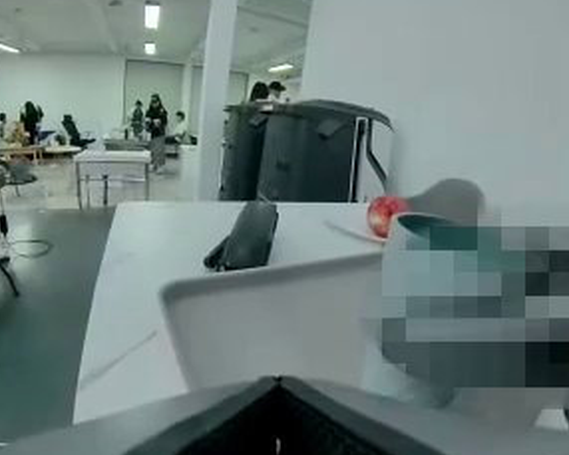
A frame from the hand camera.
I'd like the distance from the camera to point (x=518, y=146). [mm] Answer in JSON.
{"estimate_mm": 1182}
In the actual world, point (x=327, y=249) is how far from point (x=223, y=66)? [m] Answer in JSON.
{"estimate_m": 2.615}
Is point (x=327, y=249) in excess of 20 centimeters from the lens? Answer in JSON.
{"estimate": true}
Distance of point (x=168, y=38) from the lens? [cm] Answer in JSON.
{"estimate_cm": 427.4}
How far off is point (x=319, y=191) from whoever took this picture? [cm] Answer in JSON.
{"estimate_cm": 153.2}
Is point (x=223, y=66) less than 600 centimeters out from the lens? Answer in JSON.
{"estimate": true}
